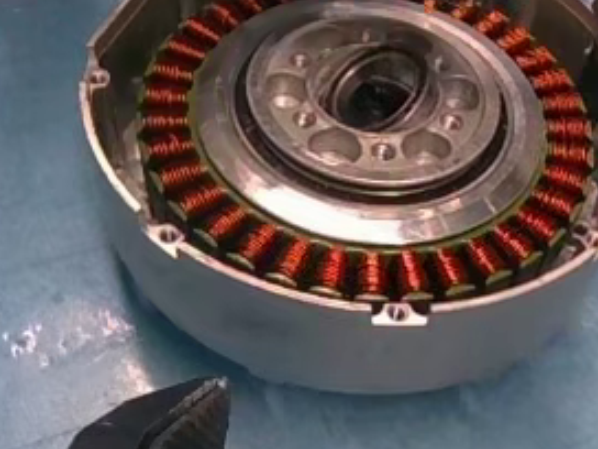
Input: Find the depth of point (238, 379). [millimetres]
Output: ~149 mm
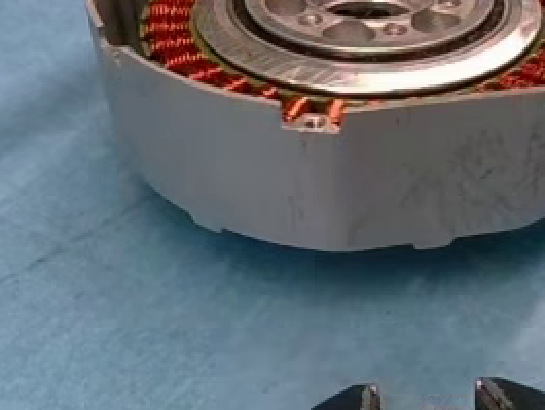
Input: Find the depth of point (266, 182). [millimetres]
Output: ~116 mm
